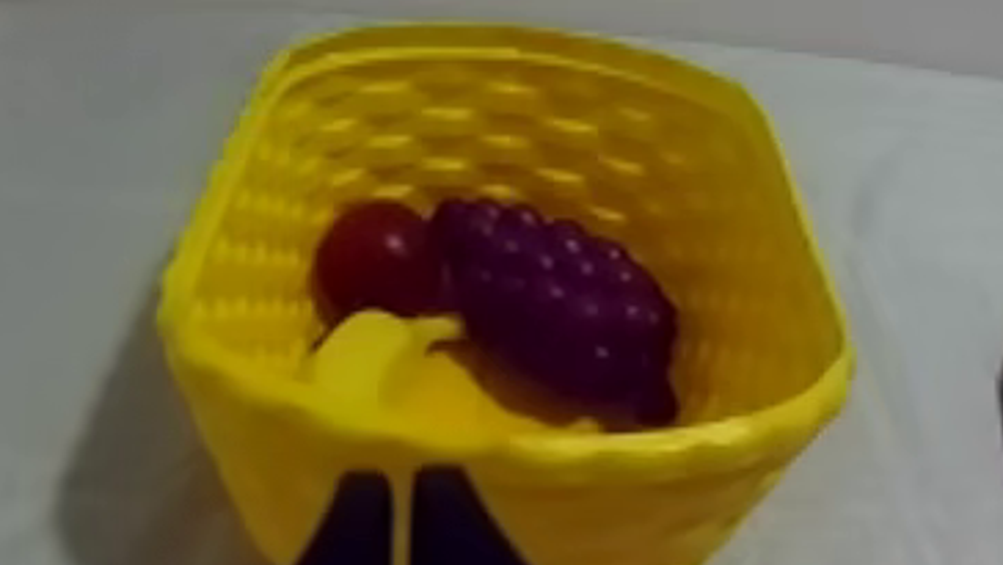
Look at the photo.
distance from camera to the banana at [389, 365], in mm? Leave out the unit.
382

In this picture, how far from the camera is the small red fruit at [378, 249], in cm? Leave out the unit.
40

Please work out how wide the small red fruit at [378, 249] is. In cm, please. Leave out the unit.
5

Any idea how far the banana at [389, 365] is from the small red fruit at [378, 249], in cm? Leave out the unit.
5

